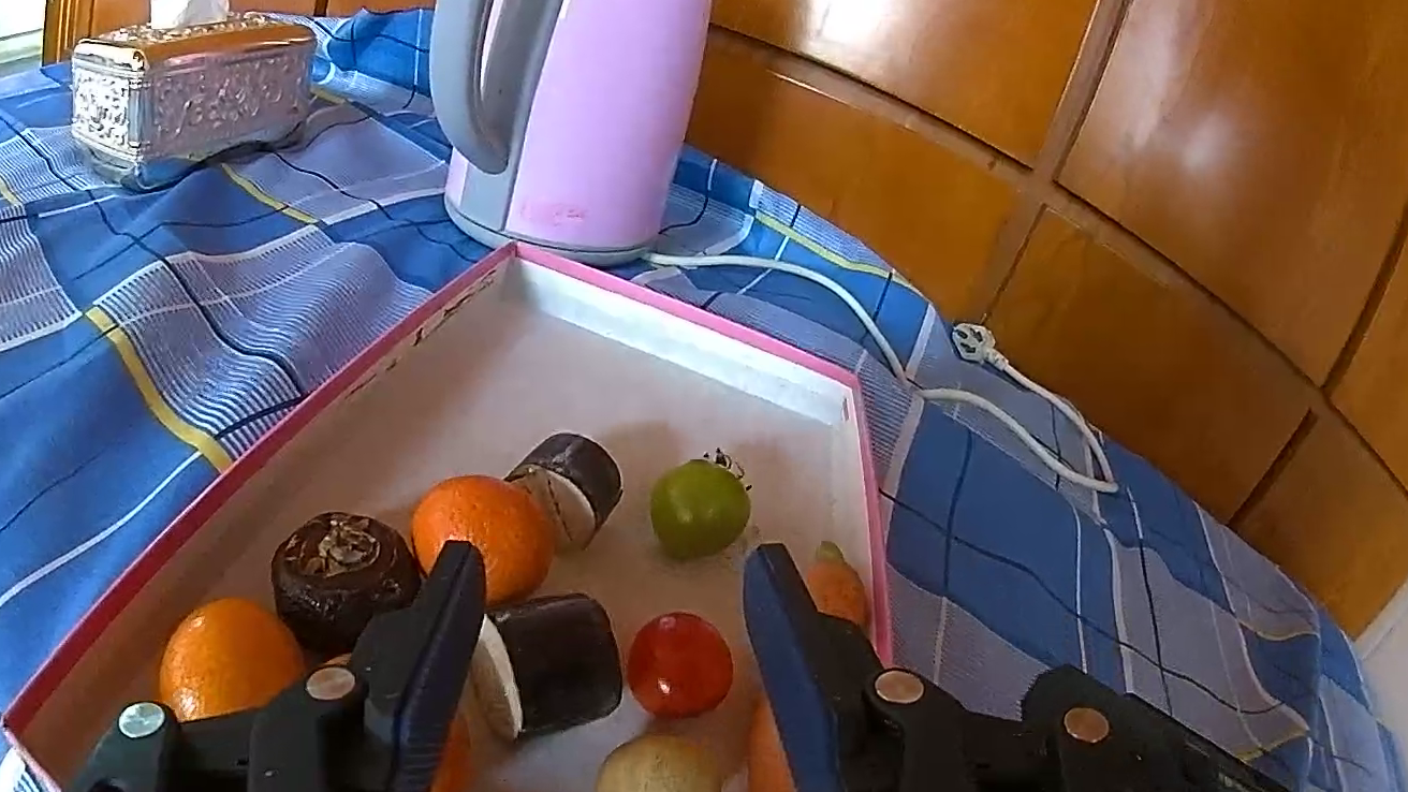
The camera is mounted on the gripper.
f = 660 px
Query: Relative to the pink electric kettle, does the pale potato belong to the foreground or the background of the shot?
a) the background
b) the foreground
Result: b
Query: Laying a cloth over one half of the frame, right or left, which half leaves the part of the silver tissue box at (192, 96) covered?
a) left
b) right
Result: a
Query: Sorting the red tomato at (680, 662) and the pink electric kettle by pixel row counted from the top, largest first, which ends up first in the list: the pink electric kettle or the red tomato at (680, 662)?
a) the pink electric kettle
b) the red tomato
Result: b
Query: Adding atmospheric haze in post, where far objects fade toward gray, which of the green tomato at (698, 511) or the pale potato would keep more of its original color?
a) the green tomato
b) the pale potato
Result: b
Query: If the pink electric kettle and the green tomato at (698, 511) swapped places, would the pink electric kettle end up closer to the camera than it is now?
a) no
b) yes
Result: b
